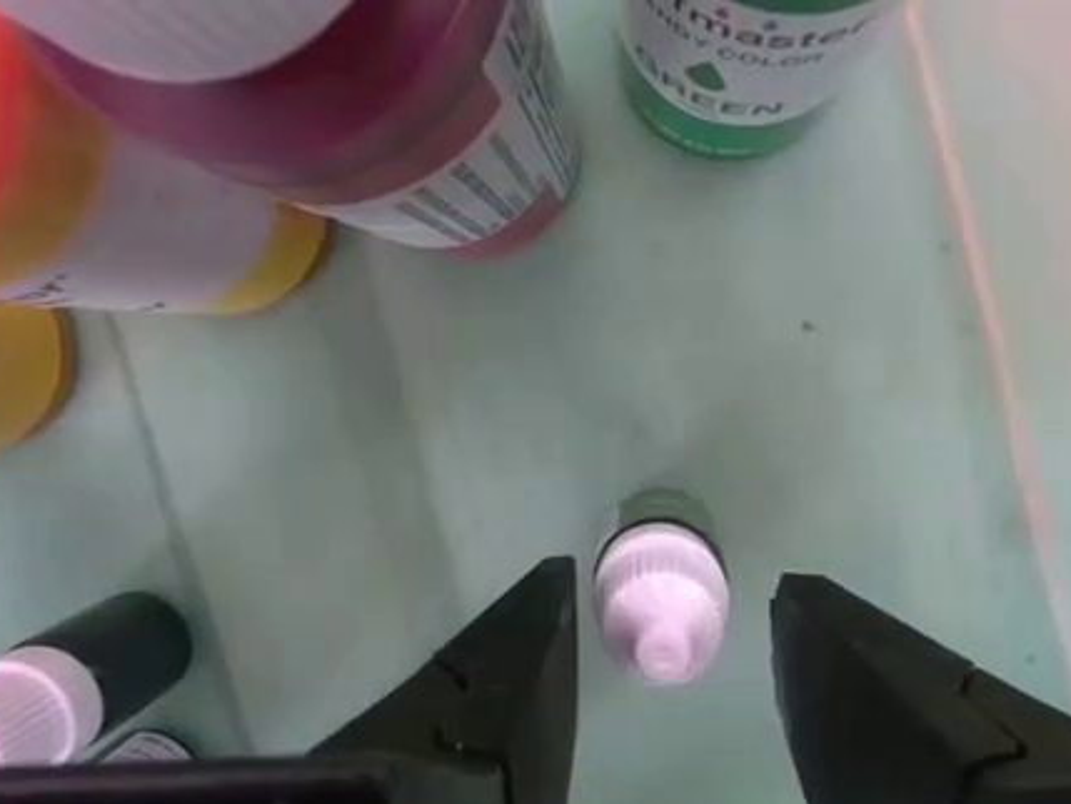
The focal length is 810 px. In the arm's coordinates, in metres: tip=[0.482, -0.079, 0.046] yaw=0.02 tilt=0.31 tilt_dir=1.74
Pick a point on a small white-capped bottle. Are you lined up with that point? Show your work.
Small white-capped bottle: pixel (657, 595)
Where the gripper would land: (685, 597)
Gap right in the picture ~ -0.003 m
Gap up in the picture ~ 0.003 m
Picture right, in the arm's axes = (cos(yaw), sin(yaw)) = (cos(0.02), sin(0.02)) = (1.000, 0.020)
Picture up, in the arm's axes = (-sin(yaw), cos(yaw)) = (-0.020, 1.000)
Move = gap right * picture right + gap up * picture up = -0.003 * (1.000, 0.020) + 0.003 * (-0.020, 1.000) = (-0.003, 0.003) m
Target = tip + move = (0.482, -0.079) + (-0.003, 0.003) = (0.479, -0.076) m
Distance to move = sqrt((-0.003)**2 + 0.003**2) = 0.004 m
Lined up (within 0.02 m)? 0.004 < 0.02, so yes
